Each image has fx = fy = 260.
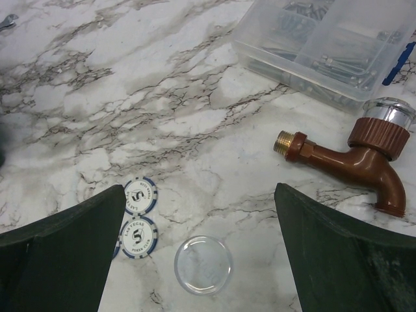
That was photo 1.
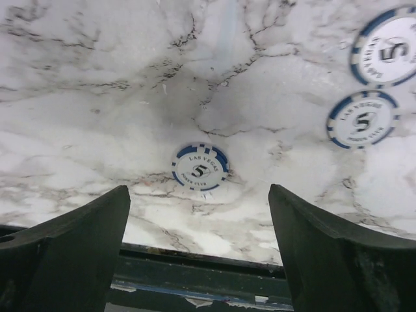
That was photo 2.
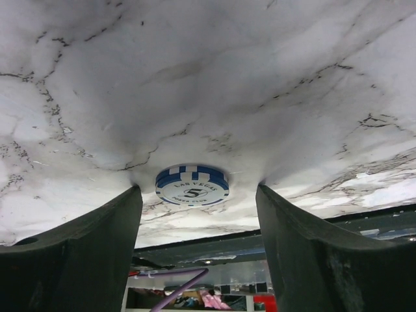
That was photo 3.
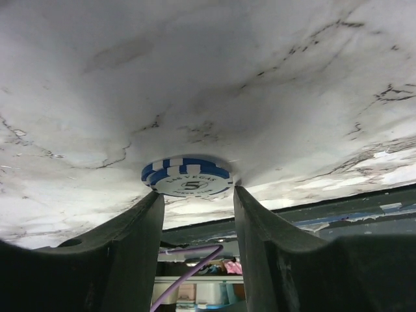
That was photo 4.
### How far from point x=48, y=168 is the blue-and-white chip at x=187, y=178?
approx. 6 cm

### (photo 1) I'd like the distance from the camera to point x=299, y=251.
approx. 11 cm

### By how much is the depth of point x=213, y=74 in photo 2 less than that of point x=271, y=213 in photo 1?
8 cm

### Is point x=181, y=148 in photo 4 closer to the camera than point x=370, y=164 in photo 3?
yes

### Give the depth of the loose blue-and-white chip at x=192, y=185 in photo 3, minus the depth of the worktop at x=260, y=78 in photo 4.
6 cm

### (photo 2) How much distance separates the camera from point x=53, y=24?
approx. 14 cm

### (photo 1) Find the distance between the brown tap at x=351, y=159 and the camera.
approx. 20 cm

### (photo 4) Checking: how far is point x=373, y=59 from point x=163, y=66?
approx. 5 cm

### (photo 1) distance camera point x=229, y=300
approx. 21 cm

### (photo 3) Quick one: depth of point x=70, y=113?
approx. 9 cm

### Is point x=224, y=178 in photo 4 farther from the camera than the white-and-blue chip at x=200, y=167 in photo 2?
no

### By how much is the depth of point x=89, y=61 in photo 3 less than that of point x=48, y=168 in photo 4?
4 cm

